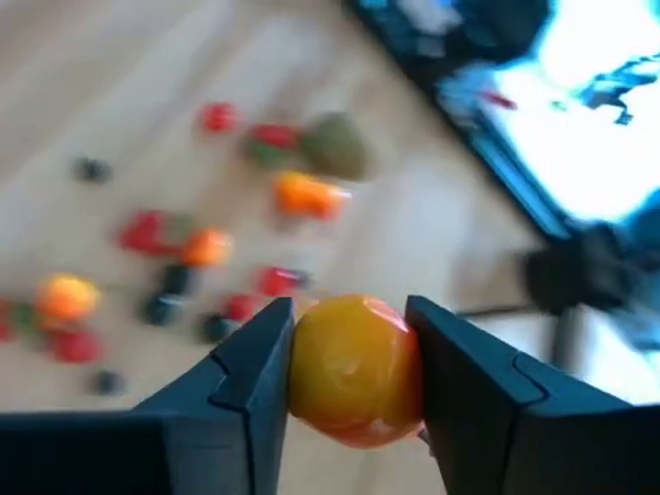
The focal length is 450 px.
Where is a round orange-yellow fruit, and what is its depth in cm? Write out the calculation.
Position in the image: (352, 371)
Opposite edges: (356, 294), (356, 447)
Span in the image = 447 - 294 = 153 px
Physical span ≈ 3.1 cm
Depth = focal length · physical span / span in the image = 450 · 3.1 / 153 = 9.1 cm
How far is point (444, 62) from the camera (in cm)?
51.5
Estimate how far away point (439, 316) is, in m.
0.091
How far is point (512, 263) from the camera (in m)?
0.585
